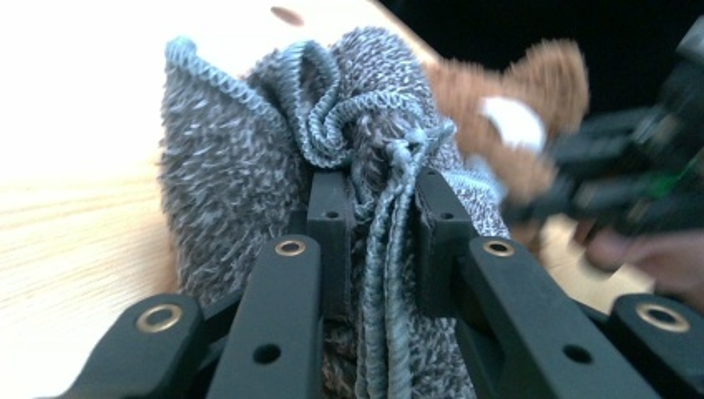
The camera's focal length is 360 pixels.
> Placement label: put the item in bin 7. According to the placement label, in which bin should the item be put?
Bin 7
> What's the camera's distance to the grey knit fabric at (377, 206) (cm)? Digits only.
9.6
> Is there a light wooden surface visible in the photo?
Yes, there is.
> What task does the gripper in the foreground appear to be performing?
Grasping a grey cloth
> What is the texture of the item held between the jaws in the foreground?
Fuzzy, looped pile
